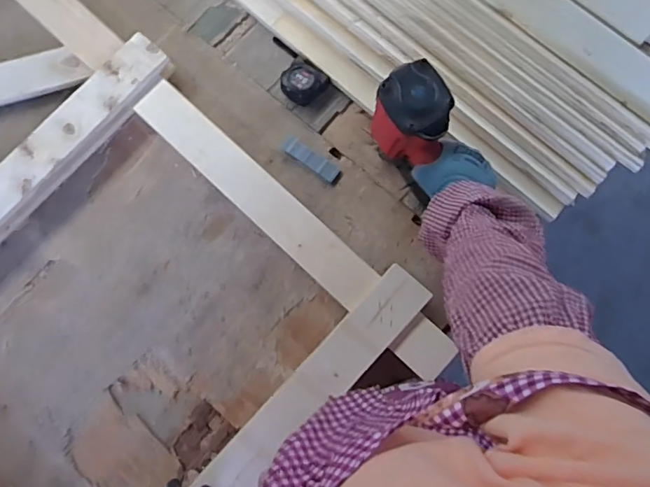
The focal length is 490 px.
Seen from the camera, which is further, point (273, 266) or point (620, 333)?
point (620, 333)

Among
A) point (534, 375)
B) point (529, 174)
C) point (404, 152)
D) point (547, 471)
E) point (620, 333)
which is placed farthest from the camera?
point (620, 333)

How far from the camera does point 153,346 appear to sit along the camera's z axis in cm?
77.2

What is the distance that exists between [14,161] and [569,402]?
81.5cm

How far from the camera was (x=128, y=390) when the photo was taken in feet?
2.504

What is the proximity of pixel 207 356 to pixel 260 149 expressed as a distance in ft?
1.131

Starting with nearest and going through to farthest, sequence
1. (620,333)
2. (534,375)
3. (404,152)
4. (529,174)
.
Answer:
(534,375) < (404,152) < (529,174) < (620,333)

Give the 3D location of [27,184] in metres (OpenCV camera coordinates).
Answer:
(-0.457, -0.091, 0.753)

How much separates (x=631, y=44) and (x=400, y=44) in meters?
0.343

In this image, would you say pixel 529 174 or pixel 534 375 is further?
pixel 529 174

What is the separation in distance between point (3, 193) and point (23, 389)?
1.008 ft

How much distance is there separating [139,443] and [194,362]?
146 mm

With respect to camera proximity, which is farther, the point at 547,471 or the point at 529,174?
the point at 529,174

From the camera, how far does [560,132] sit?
2.474ft

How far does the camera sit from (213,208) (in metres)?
0.806

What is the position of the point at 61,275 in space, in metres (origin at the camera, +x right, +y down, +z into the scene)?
(-0.427, 0.052, 0.793)

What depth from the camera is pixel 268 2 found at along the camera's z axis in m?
0.844

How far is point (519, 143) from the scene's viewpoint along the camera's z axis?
76.2 cm

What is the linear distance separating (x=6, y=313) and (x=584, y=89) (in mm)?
984

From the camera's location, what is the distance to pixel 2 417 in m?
0.761

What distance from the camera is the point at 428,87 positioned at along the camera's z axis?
578 mm

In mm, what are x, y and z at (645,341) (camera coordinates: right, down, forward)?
(898, 274, 1373)

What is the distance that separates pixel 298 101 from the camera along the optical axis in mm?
812
